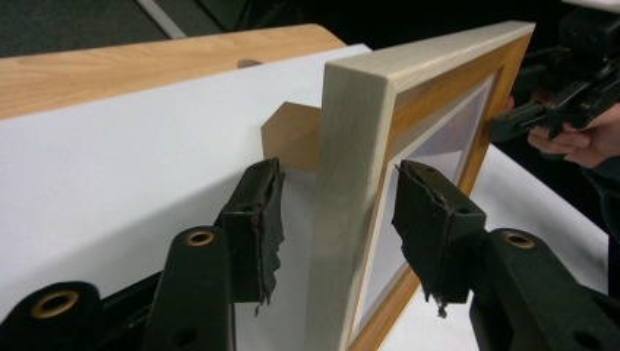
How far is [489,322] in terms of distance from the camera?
66 mm

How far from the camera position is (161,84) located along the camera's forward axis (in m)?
0.349

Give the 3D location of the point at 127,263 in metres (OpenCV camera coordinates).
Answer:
(-0.117, 0.057, 0.203)

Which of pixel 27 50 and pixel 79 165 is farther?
pixel 27 50

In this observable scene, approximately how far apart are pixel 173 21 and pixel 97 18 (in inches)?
12.72

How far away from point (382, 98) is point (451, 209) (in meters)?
0.032

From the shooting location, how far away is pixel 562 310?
5.1 centimetres

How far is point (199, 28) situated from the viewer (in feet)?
5.242

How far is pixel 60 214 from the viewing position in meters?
0.207

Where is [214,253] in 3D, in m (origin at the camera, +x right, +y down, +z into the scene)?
(-0.019, 0.016, 0.064)

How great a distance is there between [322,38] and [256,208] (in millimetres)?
573

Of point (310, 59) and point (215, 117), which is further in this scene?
point (310, 59)

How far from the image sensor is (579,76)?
0.945 feet

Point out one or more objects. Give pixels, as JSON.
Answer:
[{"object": "small brown stand", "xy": [293, 135]}]

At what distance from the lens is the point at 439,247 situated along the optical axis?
3.00 inches

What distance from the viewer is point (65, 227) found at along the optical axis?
20.3 centimetres

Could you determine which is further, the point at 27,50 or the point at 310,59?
the point at 27,50

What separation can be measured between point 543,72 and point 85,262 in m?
0.422
